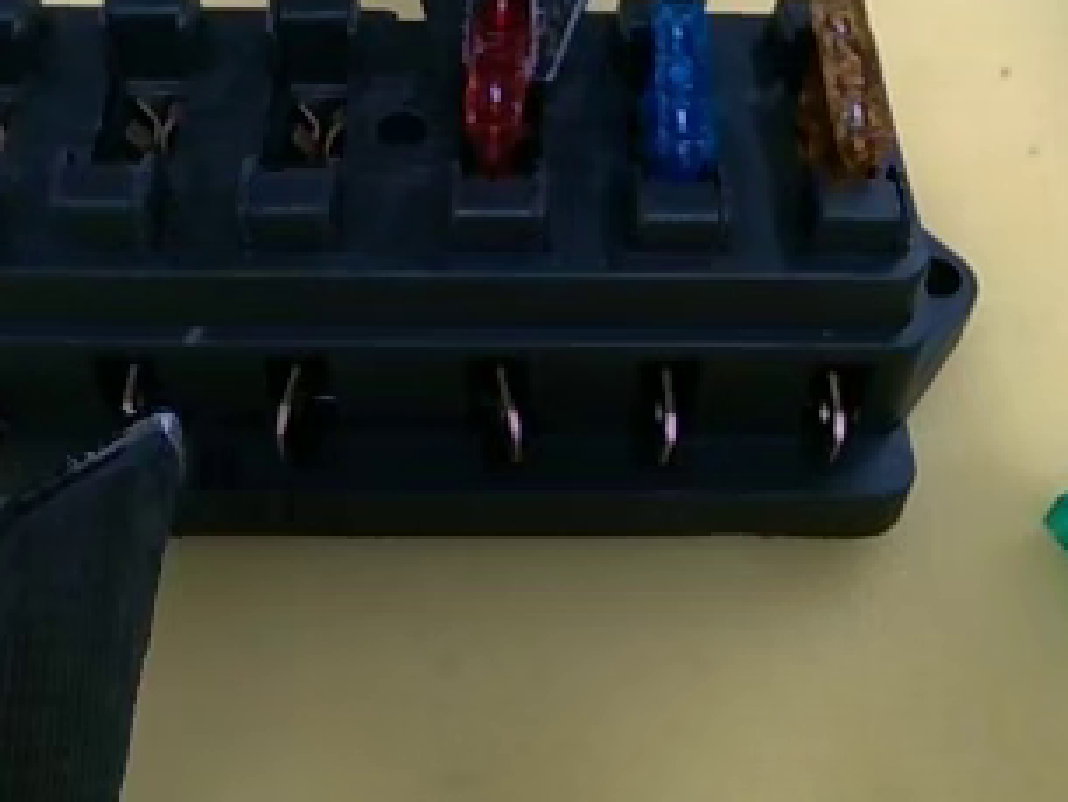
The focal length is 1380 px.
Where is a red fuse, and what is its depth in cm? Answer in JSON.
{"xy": [498, 54], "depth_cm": 11.7}
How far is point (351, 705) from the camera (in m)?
0.12
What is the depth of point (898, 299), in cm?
11.3
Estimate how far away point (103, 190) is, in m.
0.11
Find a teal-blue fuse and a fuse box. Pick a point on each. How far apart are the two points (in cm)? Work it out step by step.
Teal-blue fuse: at (677, 99), depth: about 11.9 cm
Fuse box: at (435, 292), depth: about 11.3 cm
Offset in the image plane: about 2.7 cm
Depth offset = 11.9 - 11.3 = 0.6 cm
Distance = sqrt(offset in the image plane^2 + depth offset^2) = sqrt(2.7^2 + 0.6^2) = 2.8 cm
